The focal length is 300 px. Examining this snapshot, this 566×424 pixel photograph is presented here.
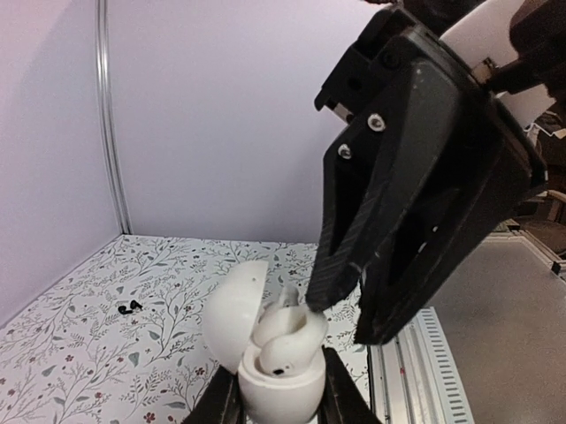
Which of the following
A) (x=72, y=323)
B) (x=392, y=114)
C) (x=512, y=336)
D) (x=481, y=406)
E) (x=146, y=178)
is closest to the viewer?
(x=392, y=114)

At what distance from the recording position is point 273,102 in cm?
72.7

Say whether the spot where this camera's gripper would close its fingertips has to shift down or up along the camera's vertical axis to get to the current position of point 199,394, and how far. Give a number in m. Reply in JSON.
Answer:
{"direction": "down", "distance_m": 0.200}

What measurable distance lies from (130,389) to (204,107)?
0.674 m

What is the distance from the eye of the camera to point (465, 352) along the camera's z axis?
37.1 cm

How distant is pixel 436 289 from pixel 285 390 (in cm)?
4.8

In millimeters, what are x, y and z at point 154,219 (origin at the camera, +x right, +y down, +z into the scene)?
(-399, 36, 901)

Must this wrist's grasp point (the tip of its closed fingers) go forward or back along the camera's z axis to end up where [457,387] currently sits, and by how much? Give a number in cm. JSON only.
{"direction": "forward", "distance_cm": 21.9}

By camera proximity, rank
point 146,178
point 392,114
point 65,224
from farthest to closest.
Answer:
point 146,178, point 65,224, point 392,114

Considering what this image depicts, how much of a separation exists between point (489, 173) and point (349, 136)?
0.184ft

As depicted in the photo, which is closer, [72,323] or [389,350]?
[389,350]

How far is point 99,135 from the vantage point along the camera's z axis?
0.793 m

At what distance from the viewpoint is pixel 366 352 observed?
40.6 centimetres

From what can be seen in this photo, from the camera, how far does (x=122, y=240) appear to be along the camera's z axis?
82.1 cm

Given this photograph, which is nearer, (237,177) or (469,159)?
(469,159)

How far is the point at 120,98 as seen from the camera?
0.789 m

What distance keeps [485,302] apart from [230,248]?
605mm

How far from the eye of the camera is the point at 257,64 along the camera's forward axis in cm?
69.9

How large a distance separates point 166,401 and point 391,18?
1.475ft

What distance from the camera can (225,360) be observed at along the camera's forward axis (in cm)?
6.9

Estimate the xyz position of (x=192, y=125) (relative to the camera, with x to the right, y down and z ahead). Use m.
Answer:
(-0.240, -0.225, 0.781)

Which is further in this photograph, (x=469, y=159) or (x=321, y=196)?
(x=321, y=196)

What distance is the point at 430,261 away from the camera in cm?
7.5

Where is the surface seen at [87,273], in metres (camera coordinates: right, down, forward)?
(-0.484, 0.164, 0.639)

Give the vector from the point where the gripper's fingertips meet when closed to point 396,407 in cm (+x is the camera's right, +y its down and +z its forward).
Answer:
(14.7, 20.1, 21.1)

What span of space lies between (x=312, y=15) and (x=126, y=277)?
0.771 metres

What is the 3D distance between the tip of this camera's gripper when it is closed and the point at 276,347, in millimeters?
32
